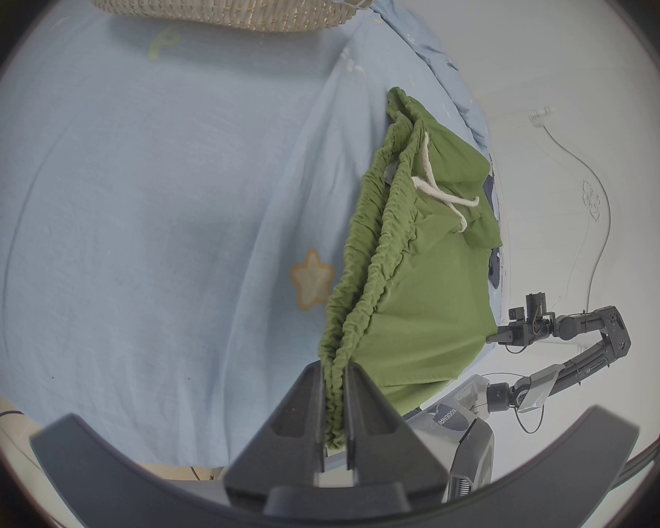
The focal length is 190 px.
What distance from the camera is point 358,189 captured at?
0.504ft

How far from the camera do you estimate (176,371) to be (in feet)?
0.232

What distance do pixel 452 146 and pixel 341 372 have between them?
0.267 metres

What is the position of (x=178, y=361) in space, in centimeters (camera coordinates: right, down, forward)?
(-7.5, 4.8, 7.2)

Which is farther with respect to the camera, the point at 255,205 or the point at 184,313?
the point at 255,205

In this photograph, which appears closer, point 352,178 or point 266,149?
point 266,149

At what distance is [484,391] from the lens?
0.362 meters

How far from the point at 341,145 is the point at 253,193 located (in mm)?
92

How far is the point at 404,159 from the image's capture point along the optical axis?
5.25 inches

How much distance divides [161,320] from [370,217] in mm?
130

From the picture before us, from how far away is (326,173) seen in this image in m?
0.134

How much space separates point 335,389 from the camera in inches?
2.88

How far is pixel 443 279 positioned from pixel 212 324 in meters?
0.226

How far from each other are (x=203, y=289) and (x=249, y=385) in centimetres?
6.0

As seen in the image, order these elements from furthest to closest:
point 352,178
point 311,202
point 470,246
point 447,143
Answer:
point 470,246 → point 447,143 → point 352,178 → point 311,202

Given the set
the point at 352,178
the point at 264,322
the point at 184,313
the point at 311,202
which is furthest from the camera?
the point at 352,178

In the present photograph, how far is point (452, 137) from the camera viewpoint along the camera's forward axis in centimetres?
18.4

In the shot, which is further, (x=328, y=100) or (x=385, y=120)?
(x=385, y=120)

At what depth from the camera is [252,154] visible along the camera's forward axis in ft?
0.329

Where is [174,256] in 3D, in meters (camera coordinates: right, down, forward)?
(-0.073, -0.004, 0.074)

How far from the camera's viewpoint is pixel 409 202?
4.88 inches

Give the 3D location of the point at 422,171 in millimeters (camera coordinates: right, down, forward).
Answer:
(86, -86, 154)

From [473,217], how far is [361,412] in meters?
0.292
